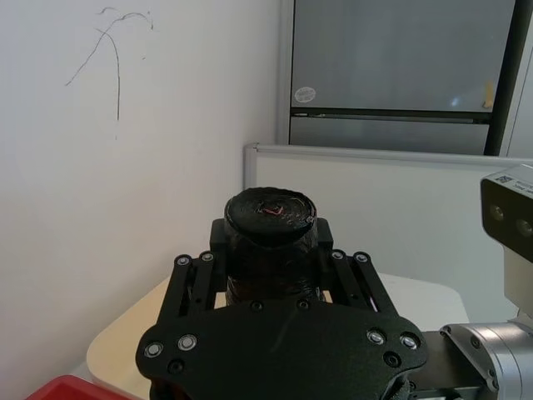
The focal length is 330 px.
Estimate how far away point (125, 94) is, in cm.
45.1
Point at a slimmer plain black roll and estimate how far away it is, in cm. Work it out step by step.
Location: (271, 221)
Endpoints: (228, 247), (317, 242)
Size in pixels = √((317 - 228)² + (247 - 242)²) = 89 px
Real size ≈ 4.4 cm
Distance = focal length · real size / size in pixels = 330 · 4.4 / 89 = 16.3 cm
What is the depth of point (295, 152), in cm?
83.9
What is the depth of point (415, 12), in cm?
100.7
